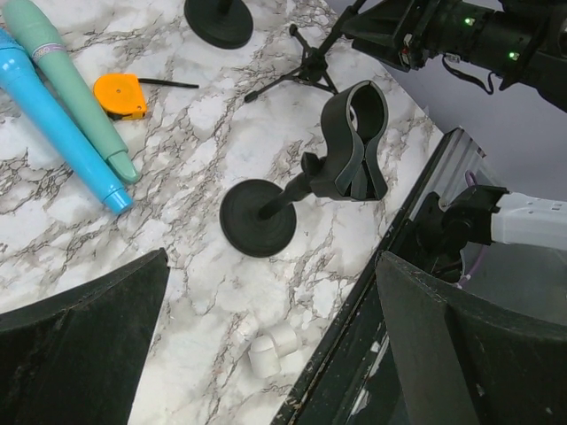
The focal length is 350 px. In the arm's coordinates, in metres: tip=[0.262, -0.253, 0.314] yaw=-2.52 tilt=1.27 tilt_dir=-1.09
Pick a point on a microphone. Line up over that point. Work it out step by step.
Microphone: at (20, 81)
Where the gripper would land: (170, 316)
Offset right in the picture ≈ -0.187 m
Offset up in the picture ≈ 0.227 m
Picture right, in the arm's axes = (cos(yaw), sin(yaw)) = (cos(-2.52), sin(-2.52)) = (-0.813, -0.582)
Picture up, in the arm's axes = (-sin(yaw), cos(yaw)) = (0.582, -0.813)
Move = offset right × picture right + offset up × picture up = -0.187 × (-0.813, -0.582) + 0.227 × (0.582, -0.813) = (0.284, -0.076) m
Goal = tip + move = (0.262, -0.253) + (0.284, -0.076) = (0.546, -0.329) m
Length of the move = √(0.284² + (-0.076)²) = 0.294 m
Lined up before moving (within 0.02 m)? 0.294 ≥ 0.02, so no
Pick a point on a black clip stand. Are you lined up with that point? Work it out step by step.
Black clip stand: at (307, 74)
Where the gripper would land: (170, 316)
Offset right in the picture ≈ 0.152 m
Offset up in the picture ≈ 0.356 m
Picture right, in the arm's axes = (cos(yaw), sin(yaw)) = (cos(-2.52), sin(-2.52)) = (-0.813, -0.582)
Picture up, in the arm's axes = (-sin(yaw), cos(yaw)) = (0.582, -0.813)
Move = offset right × picture right + offset up × picture up = 0.152 × (-0.813, -0.582) + 0.356 × (0.582, -0.813) = (0.084, -0.378) m
Goal = tip + move = (0.262, -0.253) + (0.084, -0.378) = (0.346, -0.631) m
Length of the move = √(0.084² + (-0.378)²) = 0.387 m
Lined up (within 0.02 m)? 0.387 ≥ 0.02, so no
